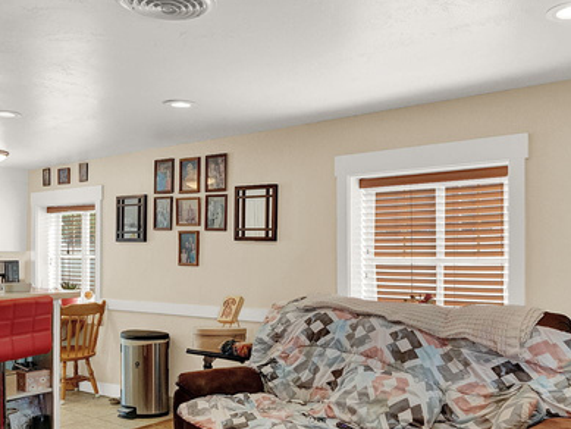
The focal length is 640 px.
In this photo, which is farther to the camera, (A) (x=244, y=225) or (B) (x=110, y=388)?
(B) (x=110, y=388)

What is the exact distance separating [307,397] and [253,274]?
1643 mm

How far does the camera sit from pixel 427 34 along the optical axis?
284 centimetres

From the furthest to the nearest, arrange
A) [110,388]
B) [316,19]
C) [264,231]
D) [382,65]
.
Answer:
[110,388] > [264,231] > [382,65] > [316,19]

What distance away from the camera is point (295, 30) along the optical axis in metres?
2.81

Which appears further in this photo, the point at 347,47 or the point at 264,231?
the point at 264,231

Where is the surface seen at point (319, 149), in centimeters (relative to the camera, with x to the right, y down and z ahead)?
(26, -45, 462)

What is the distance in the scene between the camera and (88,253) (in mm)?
6581

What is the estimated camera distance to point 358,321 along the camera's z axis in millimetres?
3660

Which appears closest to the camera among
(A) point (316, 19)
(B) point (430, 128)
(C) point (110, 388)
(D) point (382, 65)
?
(A) point (316, 19)

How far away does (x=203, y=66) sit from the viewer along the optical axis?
336 cm

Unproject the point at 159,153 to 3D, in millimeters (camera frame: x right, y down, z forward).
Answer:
(-1091, -511, 5749)

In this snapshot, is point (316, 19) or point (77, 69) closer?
point (316, 19)

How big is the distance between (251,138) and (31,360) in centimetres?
226

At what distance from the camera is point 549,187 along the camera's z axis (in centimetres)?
351

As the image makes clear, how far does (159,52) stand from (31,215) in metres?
4.51

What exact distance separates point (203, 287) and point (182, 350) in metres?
0.62

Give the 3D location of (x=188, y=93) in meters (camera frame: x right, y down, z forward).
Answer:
(-0.56, -0.70, 3.87)

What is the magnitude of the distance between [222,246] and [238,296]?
449mm

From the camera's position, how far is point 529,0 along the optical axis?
245cm

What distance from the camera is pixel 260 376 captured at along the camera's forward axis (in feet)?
12.2

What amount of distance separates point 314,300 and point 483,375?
1231 millimetres

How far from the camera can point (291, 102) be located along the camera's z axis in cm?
405
